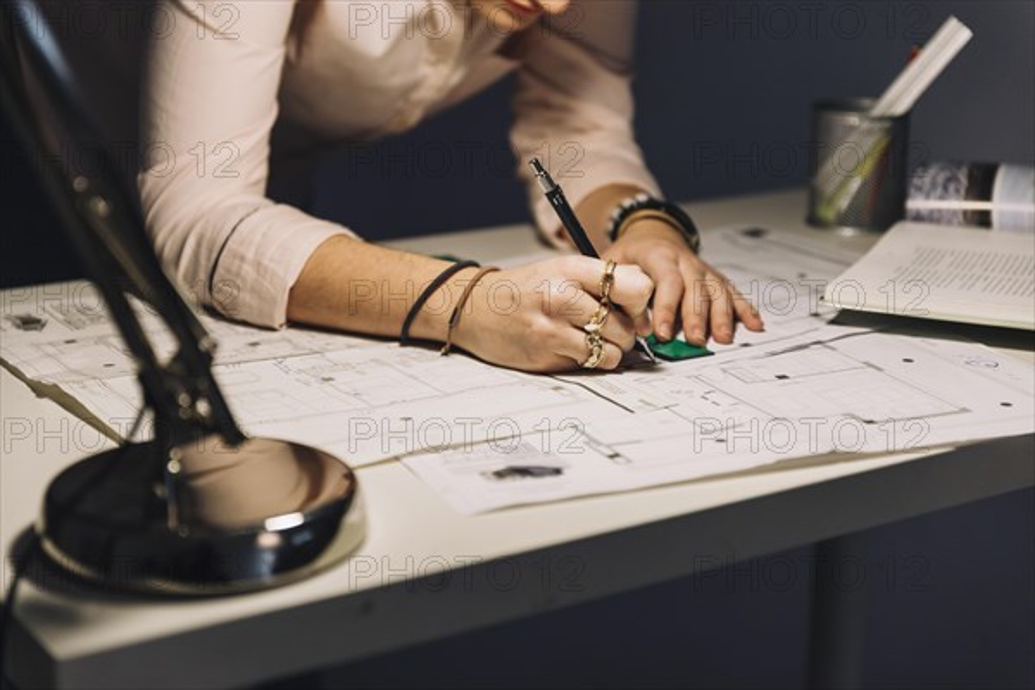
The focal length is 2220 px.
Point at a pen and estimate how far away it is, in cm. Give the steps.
Position in the image: (575, 228)
Endpoints: (533, 159), (654, 363)
Span in the image = sqrt((654 - 533)^2 + (363 - 159)^2) = 237 px
True span: about 14.1 cm
Depth = focal length * true span / span in the image = 2220 * 14.1 / 237 = 132.1 cm
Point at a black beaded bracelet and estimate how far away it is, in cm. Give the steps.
Position in the image: (656, 207)
Endpoints: (614, 209), (696, 226)
Span in the image = sqrt((696 - 614)^2 + (226 - 209)^2) = 84 px
True span: about 5.5 cm
Depth = focal length * true span / span in the image = 2220 * 5.5 / 84 = 145.4 cm
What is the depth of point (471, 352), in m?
1.298
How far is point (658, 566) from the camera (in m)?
1.100
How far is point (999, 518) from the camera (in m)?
1.702
